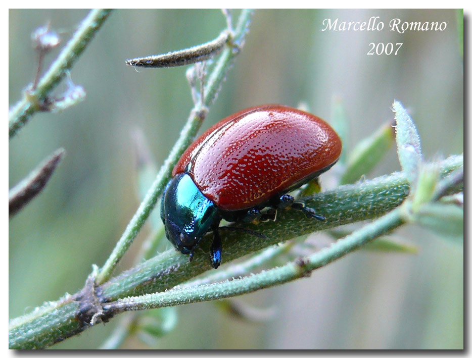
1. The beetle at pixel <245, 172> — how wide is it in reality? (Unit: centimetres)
0.7 centimetres
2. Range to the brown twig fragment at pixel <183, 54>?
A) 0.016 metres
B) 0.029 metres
B
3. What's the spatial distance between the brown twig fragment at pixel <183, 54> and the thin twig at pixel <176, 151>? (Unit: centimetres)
0.5 centimetres
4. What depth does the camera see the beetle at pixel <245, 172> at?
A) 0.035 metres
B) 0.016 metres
A
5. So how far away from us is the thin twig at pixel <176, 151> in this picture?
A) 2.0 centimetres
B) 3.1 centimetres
B
